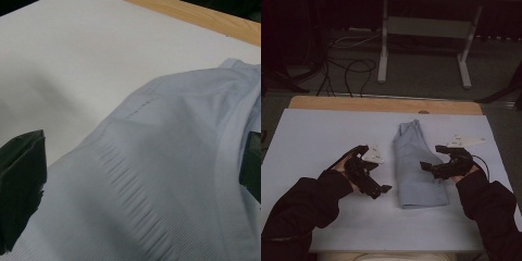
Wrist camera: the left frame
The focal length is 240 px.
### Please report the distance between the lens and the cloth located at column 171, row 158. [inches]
about 5.9 in

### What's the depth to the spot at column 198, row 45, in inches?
about 13.3 in

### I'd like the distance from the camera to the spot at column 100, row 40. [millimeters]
about 372 mm

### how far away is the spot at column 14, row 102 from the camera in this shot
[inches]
about 11.4 in

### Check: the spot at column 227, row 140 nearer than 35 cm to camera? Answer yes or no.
yes

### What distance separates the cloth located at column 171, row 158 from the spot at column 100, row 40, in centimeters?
about 28.3 cm

